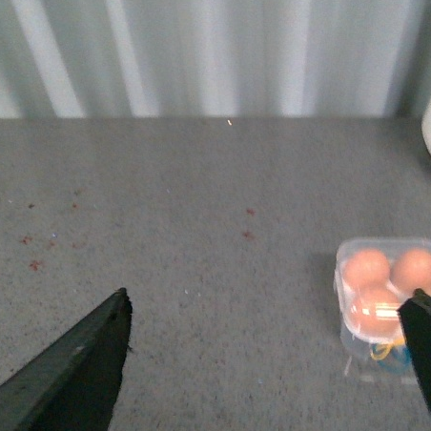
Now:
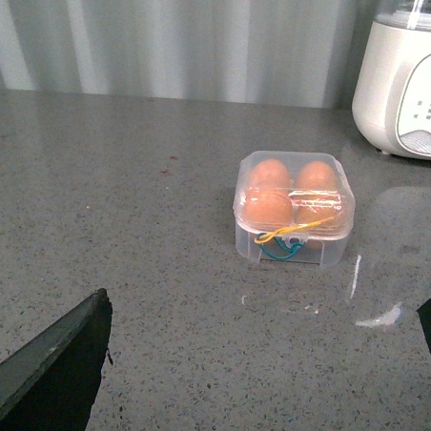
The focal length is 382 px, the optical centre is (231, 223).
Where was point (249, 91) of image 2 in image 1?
[305, 103]
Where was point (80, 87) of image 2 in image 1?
[130, 109]
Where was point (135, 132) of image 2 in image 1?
[202, 173]
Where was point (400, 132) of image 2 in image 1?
out of view
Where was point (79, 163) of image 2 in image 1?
[160, 227]
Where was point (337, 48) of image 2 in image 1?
[401, 55]
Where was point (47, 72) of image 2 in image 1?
[96, 99]
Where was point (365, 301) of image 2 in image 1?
out of view
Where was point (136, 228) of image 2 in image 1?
[240, 319]
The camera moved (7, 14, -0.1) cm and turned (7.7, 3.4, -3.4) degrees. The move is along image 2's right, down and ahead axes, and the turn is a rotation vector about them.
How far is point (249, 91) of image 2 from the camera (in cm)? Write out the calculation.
Same point in image 1: (305, 103)
Lens distortion: small
With the camera's turn undone = (305, 103) rotated by (-7.7, -3.4, 3.4) degrees = (285, 162)
Shift in y = 162 - 91 = 71 px
Pixels from centre = 162 - 223 = -61 px
Depth = (focal length * move down - pixels from centre * move ahead) / shift = (382 * 14 - (-61) * (-0.1)) / 71 = (5348 - 6.1) / 71 = 5341.9 / 71 = 75.2 cm
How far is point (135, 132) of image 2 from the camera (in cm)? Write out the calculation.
Same point in image 1: (202, 173)
Lens distortion: small
With the camera's turn undone = (202, 173) rotated by (-7.7, -3.4, 3.4) degrees = (181, 222)
Shift in y = 222 - 132 = 90 px
Pixels from centre = 222 - 223 = -1 px
Depth = (focal length * move down - pixels from centre * move ahead) / shift = (382 * 14 - (-1) * (-0.1)) / 90 = (5348 - 0.1) / 90 = 5347.9 / 90 = 59.4 cm
